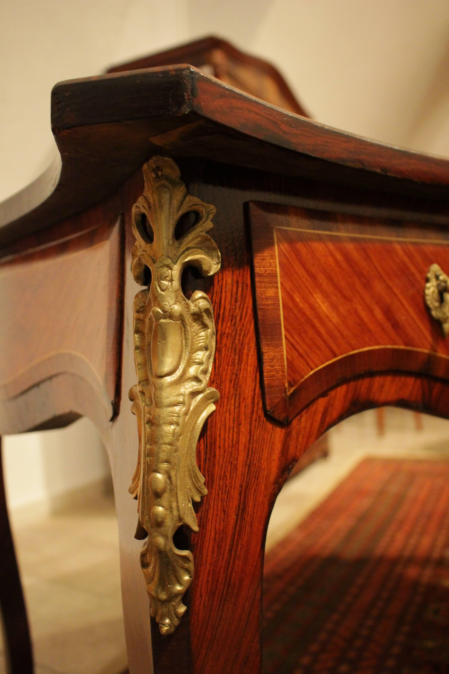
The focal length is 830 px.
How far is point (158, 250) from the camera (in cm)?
48.7
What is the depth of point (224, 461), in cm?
50.5
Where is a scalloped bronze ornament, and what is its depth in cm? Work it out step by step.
Position in the image: (169, 379)
Edges: (166, 631), (169, 160)
Size in pixels = sqrt((169 - 166)^2 + (631 - 160)^2) = 471 px
True size: about 27.5 cm
Depth = focal length * true size / size in pixels = 830 * 27.5 / 471 = 48.5 cm
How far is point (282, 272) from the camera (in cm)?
54.4
